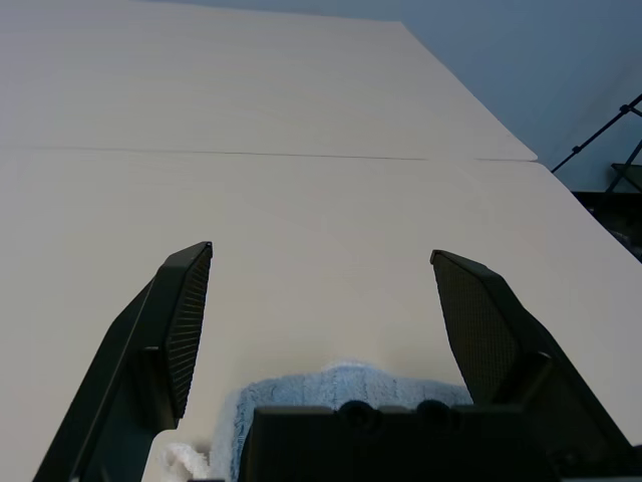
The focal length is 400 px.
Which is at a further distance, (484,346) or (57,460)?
(484,346)

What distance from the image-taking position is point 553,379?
83 mm

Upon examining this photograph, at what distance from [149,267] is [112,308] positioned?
0.036 m

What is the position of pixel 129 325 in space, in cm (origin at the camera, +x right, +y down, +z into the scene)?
(-3.9, 1.8, 8.2)

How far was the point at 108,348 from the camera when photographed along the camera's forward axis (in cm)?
7.6

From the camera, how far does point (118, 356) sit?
7.4 cm

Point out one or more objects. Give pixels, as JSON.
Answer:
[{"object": "rag", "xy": [330, 393]}]

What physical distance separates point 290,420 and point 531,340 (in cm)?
5.7

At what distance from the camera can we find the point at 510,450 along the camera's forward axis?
0.061 metres

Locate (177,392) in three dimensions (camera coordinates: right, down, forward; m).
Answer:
(-0.030, 0.033, 0.086)

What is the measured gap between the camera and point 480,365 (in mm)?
101

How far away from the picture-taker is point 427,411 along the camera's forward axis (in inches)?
2.65

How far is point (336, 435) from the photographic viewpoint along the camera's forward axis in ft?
0.207

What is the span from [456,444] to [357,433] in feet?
0.051

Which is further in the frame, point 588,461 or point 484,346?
point 484,346

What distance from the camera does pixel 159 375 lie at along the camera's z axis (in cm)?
8.0
